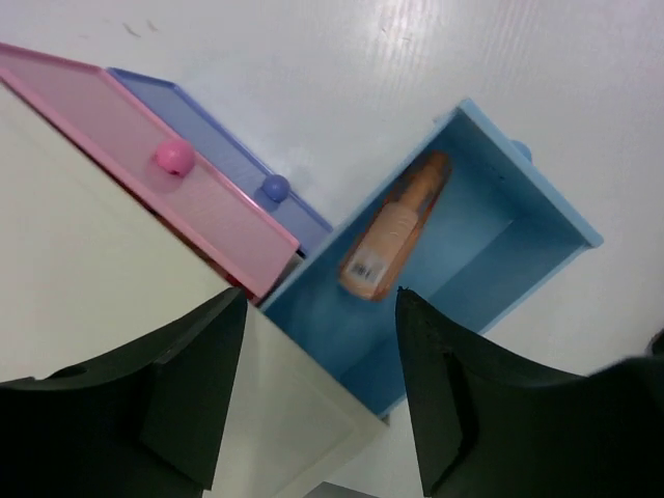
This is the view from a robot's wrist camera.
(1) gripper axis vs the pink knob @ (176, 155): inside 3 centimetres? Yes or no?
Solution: no
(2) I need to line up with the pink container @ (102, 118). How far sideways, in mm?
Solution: left by 98 millimetres
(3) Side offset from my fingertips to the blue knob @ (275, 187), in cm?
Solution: left by 3.2 centimetres
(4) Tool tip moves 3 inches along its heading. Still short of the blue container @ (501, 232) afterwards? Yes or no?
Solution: no
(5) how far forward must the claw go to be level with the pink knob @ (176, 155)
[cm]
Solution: roughly 7.6 centimetres
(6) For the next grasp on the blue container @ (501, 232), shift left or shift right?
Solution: right
